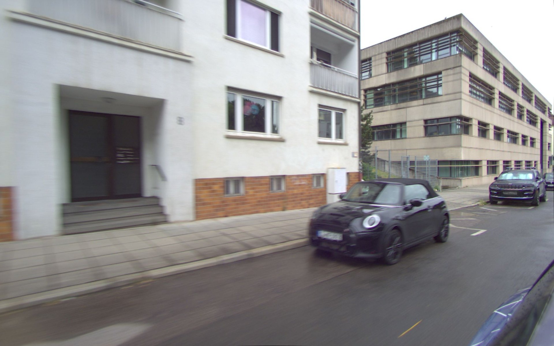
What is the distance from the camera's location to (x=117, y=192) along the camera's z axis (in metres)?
7.73

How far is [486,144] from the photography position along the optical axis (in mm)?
32179

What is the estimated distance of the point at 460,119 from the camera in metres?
27.6

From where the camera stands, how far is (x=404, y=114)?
31.7 metres

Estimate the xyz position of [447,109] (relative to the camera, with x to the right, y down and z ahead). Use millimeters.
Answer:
(17331, -5717, 28446)

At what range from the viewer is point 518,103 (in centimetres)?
4302

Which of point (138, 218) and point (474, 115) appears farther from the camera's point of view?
point (474, 115)

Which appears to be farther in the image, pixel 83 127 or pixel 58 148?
pixel 83 127

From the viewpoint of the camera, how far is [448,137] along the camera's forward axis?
93.3 ft

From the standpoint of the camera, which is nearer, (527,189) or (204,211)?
(204,211)

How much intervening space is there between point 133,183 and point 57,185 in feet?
7.29

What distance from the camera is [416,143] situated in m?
30.8

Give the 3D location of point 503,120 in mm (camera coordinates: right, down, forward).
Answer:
(29771, -6078, 37072)

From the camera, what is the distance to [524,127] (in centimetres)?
4573

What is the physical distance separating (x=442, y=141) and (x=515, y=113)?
2446 centimetres

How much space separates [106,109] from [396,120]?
3132cm

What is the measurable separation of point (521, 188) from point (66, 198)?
18478mm

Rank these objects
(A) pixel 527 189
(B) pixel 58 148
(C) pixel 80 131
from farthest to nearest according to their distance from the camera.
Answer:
(A) pixel 527 189 → (C) pixel 80 131 → (B) pixel 58 148

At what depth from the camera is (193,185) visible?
7.51 meters

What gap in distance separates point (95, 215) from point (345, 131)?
9377 millimetres

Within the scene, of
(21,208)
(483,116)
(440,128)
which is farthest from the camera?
(440,128)

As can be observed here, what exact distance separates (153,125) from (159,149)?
2.66 feet

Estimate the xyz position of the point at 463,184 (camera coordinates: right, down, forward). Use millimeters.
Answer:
(18296, 1369, 27562)
